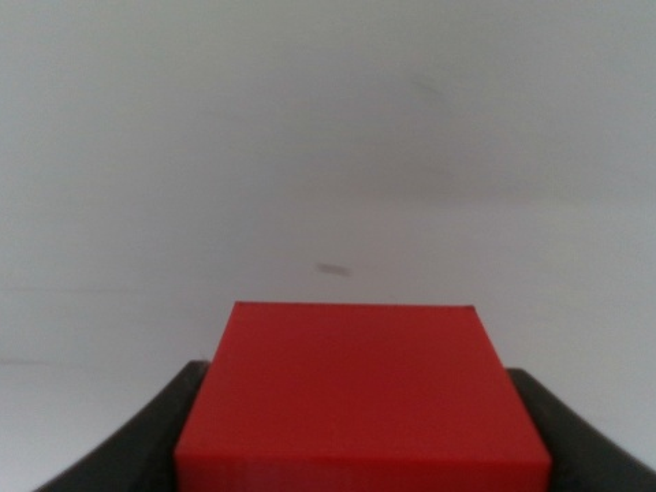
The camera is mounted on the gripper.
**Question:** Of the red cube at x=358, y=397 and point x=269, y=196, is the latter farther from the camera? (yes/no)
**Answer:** yes

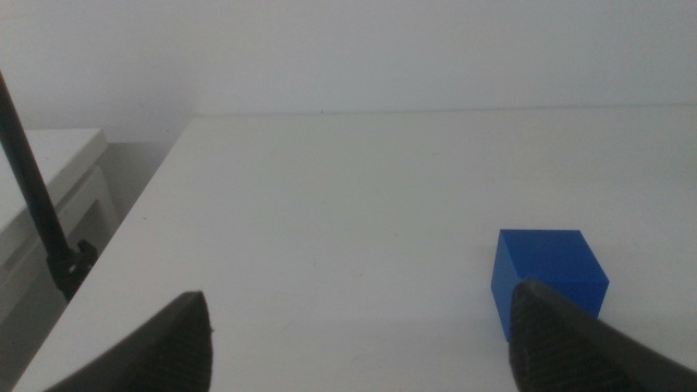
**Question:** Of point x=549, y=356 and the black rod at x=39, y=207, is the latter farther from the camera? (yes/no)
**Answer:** yes

